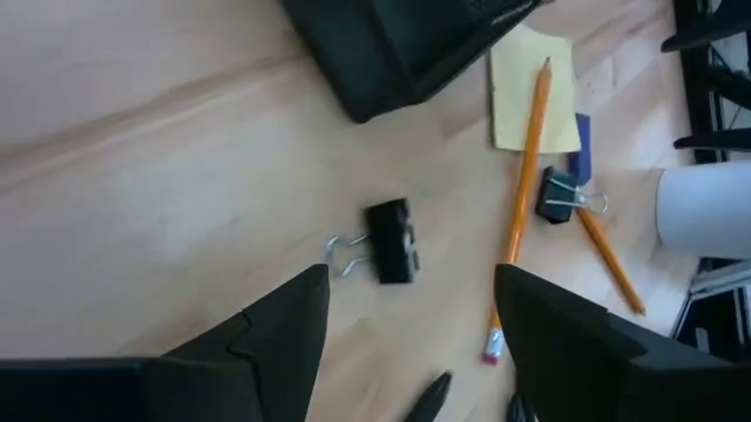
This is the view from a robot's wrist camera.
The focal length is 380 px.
gripper line-up move for the blue eraser at [580, 158]: right by 13.0 centimeters; up by 0.2 centimeters
the black binder clip at [390, 236] lateral offset from jaws: left by 0.6 centimeters
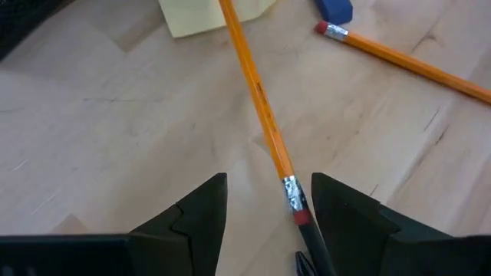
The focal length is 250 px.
gripper line-up move for the orange pencil at [326, 29]: right by 4.2 centimeters; up by 6.9 centimeters
